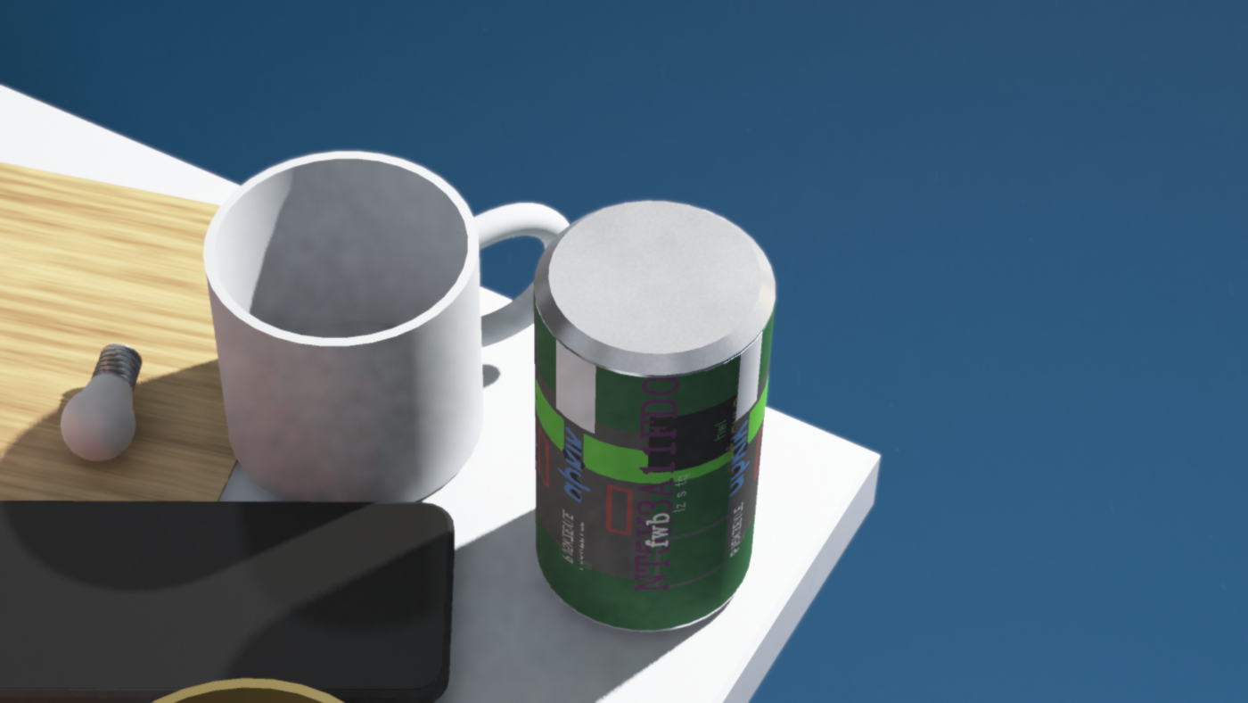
Could you estimate how far the bulb at pixel column 104, row 407 is from the camera? Round it. Reply in plain English.
From the viewpoint of this photo, the bulb at pixel column 104, row 407 is 80 centimeters away.
Could you figure out which of the can at pixel column 649, row 411 and the mug at pixel column 348, row 281 is farther away? Reply in plain English.
Between the can at pixel column 649, row 411 and the mug at pixel column 348, row 281, the more distant from the lens is the mug.
how far apart the bulb at pixel column 104, row 407 and the can at pixel column 649, row 411
Round it. Reply in plain English.
The real-world distance between the bulb at pixel column 104, row 407 and the can at pixel column 649, row 411 is approximately 20 centimeters.
Is the gap between the camera and the spot at column 349, row 235 smaller than 40 centimeters?
no
From this vantage point, how far off is the spot at column 762, row 624? Round it. Reply in plain English.
The spot at column 762, row 624 sits 77 centimeters from the camera.
Say how far the mug at pixel column 348, row 281 is from the spot at column 762, row 624. Round it. Reply in plain English.
The distance separating the mug at pixel column 348, row 281 and the spot at column 762, row 624 is roughly 18 centimeters.
